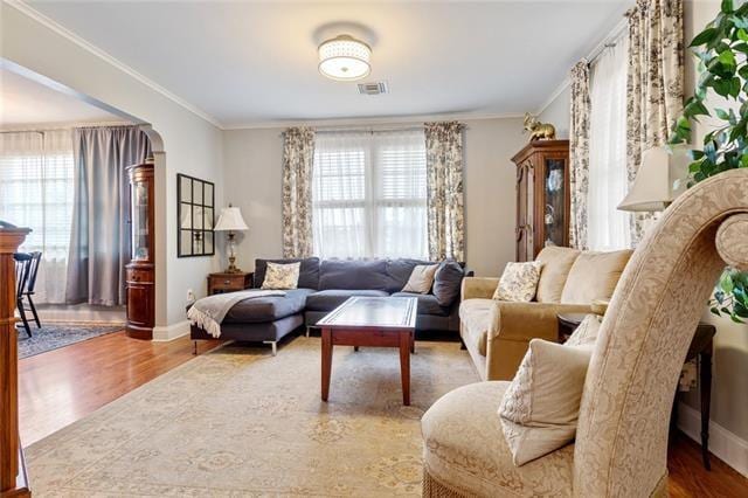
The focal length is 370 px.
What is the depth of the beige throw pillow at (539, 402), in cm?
94.4
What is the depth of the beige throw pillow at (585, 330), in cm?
130.7
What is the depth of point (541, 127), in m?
3.765
